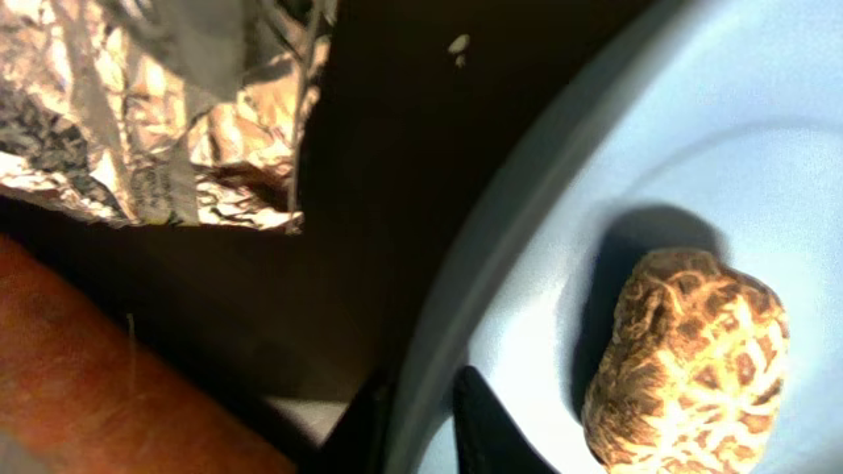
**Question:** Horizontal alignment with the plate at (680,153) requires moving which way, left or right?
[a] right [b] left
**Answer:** [a]

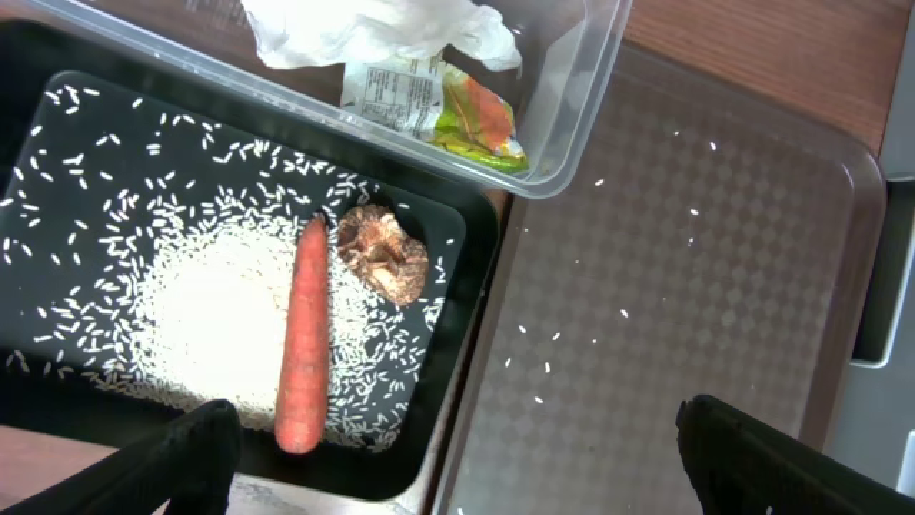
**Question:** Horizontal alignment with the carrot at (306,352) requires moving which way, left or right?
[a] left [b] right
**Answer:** [a]

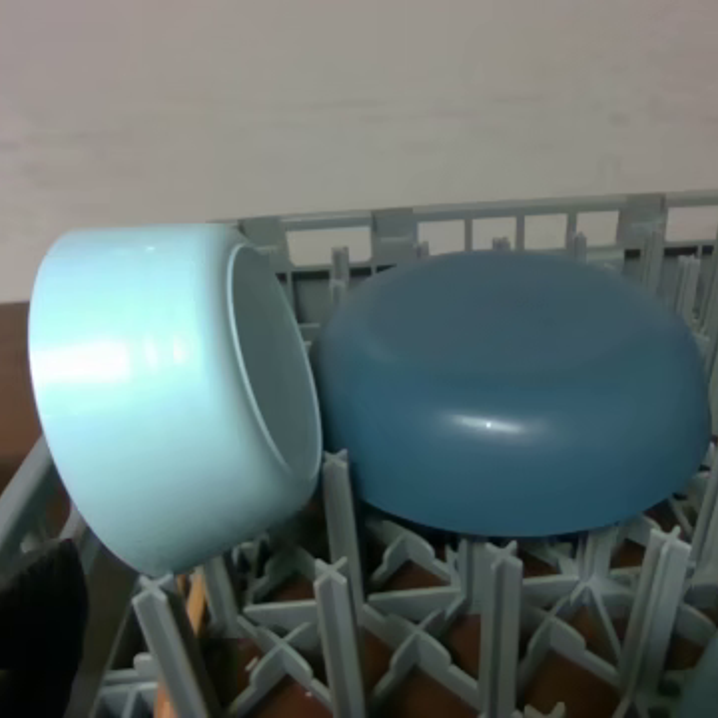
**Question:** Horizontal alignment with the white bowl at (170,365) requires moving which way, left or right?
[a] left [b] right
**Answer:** [a]

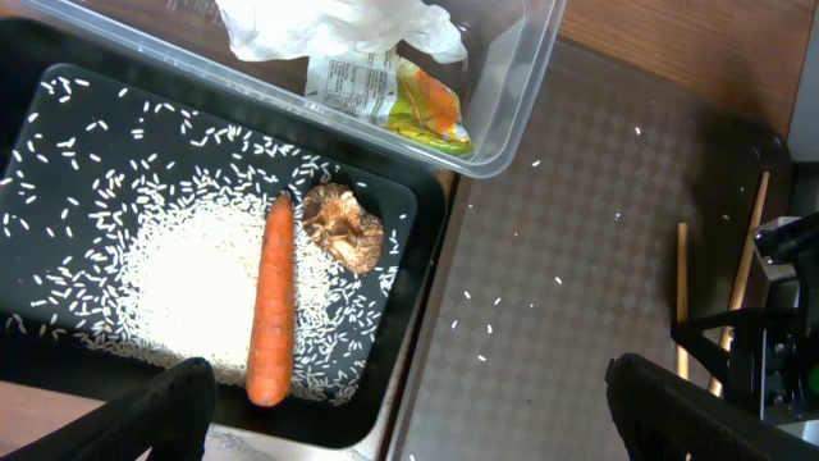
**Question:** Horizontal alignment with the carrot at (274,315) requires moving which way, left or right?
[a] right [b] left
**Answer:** [b]

